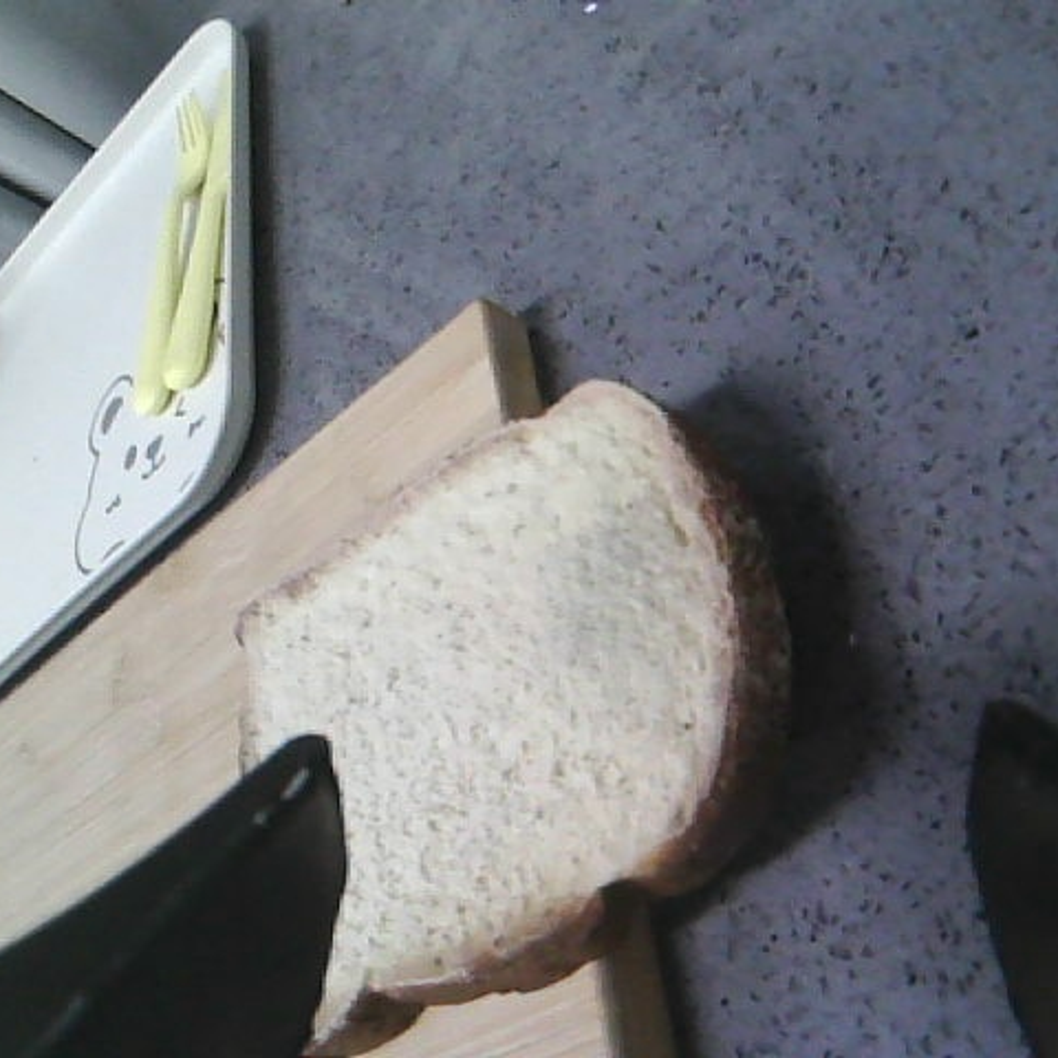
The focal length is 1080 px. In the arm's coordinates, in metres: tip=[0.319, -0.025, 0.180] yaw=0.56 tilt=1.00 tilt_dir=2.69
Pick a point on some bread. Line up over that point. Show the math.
Bread: pixel (534, 662)
Going straight down, the gripper lands at: (989, 862)
Error right in the picture: about -0.068 m
Error up in the picture: about 0.039 m
Picture right, in the arm's axes = (cos(yaw), sin(yaw)) = (cos(0.56), sin(0.56)) = (0.847, 0.531)
Picture up, in the arm's axes = (-sin(yaw), cos(yaw)) = (-0.531, 0.847)
Move = error right * picture right + error up * picture up = -0.068 * (0.847, 0.531) + 0.039 * (-0.531, 0.847) = (-0.078, -0.003) m
New position = tip + move = (0.319, -0.025) + (-0.078, -0.003) = (0.241, -0.028) m
Length of the move = sqrt((-0.078)^2 + (-0.003)^2) = 0.078 m
Lined up before moving (within 0.02 m)? 0.078 >= 0.02, so no
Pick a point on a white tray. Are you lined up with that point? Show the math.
White tray: pixel (65, 486)
Going straight down, the gripper lands at: (989, 862)
Error right in the picture: about -0.378 m
Error up in the picture: about 0.186 m
Picture right, in the arm's axes = (cos(yaw), sin(yaw)) = (cos(0.56), sin(0.56)) = (0.847, 0.531)
Picture up, in the arm's axes = (-sin(yaw), cos(yaw)) = (-0.531, 0.847)
Move = error right * picture right + error up * picture up = -0.378 * (0.847, 0.531) + 0.186 * (-0.531, 0.847) = (-0.419, -0.043) m
New position = tip + move = (0.319, -0.025) + (-0.419, -0.043) = (-0.100, -0.068) m
Length of the move = sqrt((-0.419)^2 + (-0.043)^2) = 0.421 m
Lined up (within 0.02 m)? 0.421 >= 0.02, so no
